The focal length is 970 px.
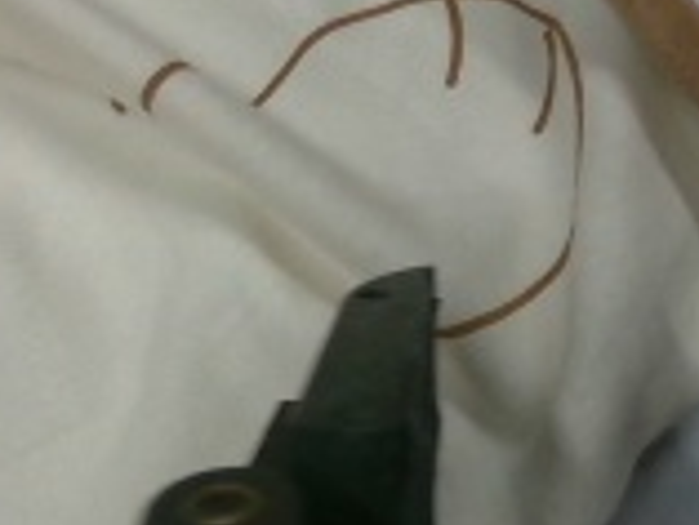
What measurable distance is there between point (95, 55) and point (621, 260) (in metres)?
0.066

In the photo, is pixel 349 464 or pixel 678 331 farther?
pixel 678 331

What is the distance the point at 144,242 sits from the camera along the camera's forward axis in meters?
0.109

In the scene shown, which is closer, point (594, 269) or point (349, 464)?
point (349, 464)

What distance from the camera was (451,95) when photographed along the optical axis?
11.6 centimetres

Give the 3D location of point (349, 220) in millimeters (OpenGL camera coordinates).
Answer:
(0, 5, -108)

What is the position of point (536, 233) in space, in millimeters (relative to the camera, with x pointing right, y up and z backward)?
(21, 3, -107)

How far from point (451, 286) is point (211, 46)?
4.3 centimetres

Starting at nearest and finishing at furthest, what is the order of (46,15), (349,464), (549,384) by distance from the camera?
(349,464), (549,384), (46,15)

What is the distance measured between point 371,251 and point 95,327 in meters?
0.030

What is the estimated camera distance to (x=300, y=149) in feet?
0.367

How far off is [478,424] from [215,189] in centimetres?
4.0

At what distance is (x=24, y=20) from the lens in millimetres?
125

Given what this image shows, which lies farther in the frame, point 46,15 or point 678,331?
point 46,15

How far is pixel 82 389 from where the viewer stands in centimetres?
10.5

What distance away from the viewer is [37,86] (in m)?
0.122

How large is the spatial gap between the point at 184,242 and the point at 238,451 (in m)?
0.024

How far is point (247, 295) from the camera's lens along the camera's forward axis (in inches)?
4.13

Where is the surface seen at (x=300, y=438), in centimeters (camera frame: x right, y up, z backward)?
(-0.3, -1.3, -7.3)

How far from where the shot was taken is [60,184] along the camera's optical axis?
114mm

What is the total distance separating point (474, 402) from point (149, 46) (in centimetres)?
5.7

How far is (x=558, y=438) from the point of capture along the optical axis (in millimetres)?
98

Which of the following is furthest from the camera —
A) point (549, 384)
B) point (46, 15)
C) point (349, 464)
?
point (46, 15)
